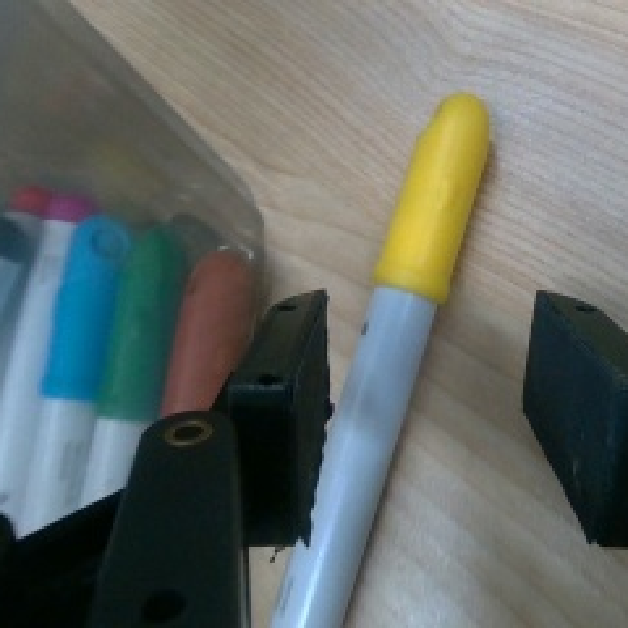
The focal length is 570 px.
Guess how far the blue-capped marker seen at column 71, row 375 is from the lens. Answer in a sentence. It's 0.137 metres away.
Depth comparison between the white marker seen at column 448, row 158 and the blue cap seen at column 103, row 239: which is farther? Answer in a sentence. The blue cap is farther.
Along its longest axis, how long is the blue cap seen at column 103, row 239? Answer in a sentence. I'd guess 0.046 metres.
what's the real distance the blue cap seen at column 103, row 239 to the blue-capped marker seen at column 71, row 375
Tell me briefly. 0.035 metres or so.
